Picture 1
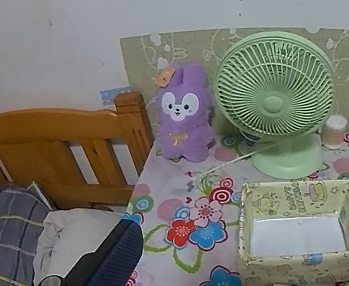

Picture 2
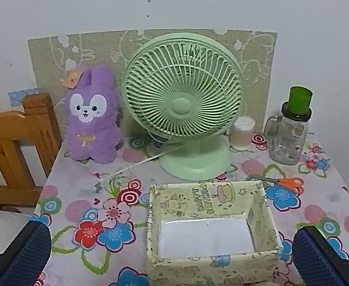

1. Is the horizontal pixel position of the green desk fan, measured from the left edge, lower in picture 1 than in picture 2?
no
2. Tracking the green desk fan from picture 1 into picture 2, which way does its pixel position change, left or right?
left
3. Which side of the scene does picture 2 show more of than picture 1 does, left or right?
right
